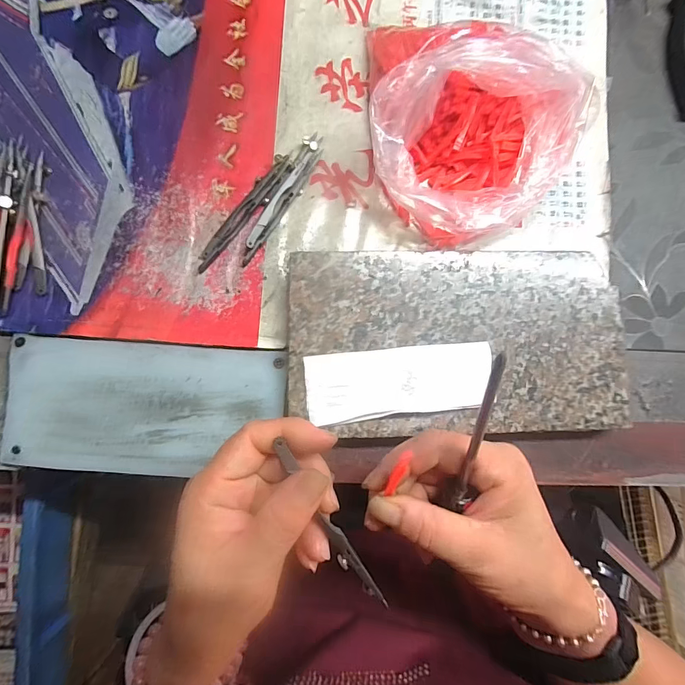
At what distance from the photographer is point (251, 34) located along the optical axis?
307mm

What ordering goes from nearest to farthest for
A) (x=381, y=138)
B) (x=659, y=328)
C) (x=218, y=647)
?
(x=218, y=647), (x=381, y=138), (x=659, y=328)

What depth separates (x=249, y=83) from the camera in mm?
302

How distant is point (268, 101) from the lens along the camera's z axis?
303 mm

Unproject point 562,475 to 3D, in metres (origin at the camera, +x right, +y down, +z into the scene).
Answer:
(0.166, 0.100, 0.277)

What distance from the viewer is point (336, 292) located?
0.869 feet

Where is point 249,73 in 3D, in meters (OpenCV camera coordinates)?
(-0.077, -0.222, 0.303)

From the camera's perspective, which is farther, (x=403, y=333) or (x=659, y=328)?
(x=659, y=328)

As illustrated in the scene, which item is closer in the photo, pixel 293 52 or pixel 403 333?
pixel 403 333

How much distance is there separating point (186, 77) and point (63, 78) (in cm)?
9.8

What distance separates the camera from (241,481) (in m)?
0.188

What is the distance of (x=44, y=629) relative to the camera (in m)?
0.377

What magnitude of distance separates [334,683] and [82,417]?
0.826 feet

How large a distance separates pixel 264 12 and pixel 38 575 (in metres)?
0.567

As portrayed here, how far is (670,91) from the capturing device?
31.6 centimetres

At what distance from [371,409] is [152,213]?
0.226 metres

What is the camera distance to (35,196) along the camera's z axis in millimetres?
279

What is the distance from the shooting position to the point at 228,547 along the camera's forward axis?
172 millimetres

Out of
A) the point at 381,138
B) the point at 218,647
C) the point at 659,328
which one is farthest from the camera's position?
the point at 659,328

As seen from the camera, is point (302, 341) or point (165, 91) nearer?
point (302, 341)

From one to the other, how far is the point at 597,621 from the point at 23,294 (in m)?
0.427

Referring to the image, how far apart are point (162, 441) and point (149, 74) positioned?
0.293m

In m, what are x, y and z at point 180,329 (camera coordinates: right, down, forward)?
(-0.122, -0.010, 0.278)
